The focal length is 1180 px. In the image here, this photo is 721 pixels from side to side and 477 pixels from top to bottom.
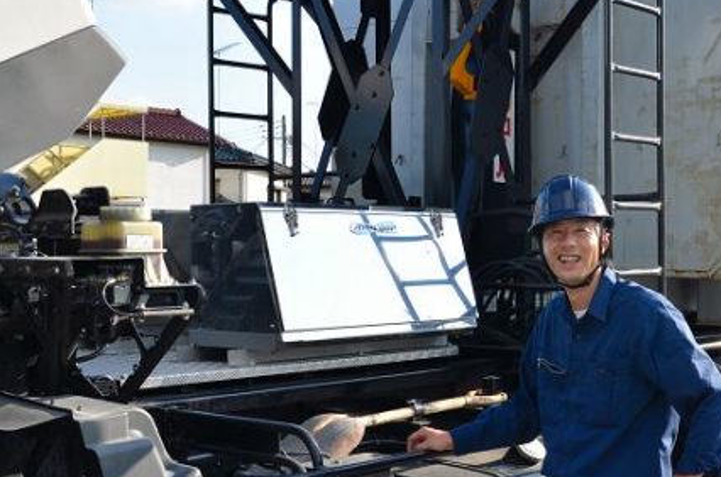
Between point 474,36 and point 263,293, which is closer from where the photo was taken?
point 263,293

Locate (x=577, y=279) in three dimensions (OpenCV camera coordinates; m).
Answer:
(0.58, 0.11, 3.14)

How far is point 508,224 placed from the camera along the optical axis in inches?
188

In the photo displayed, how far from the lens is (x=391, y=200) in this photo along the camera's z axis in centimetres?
494

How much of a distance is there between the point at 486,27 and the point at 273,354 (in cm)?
183

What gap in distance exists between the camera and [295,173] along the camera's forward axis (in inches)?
209

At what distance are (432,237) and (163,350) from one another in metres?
1.26

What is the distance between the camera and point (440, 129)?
15.1ft

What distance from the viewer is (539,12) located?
17.5 feet

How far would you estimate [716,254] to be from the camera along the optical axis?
4.96 meters

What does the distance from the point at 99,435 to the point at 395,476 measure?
1049 millimetres

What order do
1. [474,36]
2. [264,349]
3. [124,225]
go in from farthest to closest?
1. [474,36]
2. [264,349]
3. [124,225]

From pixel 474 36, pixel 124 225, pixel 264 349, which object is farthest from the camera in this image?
pixel 474 36

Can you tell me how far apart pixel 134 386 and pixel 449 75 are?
6.15 feet

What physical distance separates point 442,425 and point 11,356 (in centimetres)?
172

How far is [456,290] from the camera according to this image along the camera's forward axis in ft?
13.6

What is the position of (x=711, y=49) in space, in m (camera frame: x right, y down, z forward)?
(1.50, -0.81, 4.97)

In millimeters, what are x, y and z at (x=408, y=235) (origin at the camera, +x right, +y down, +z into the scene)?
(167, -9, 4071)

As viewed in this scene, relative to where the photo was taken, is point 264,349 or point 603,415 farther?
point 264,349

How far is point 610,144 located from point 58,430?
2.11m

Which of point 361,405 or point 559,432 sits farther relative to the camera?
point 361,405

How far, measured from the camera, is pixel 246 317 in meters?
3.70

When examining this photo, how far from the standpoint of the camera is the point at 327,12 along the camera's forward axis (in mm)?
5037
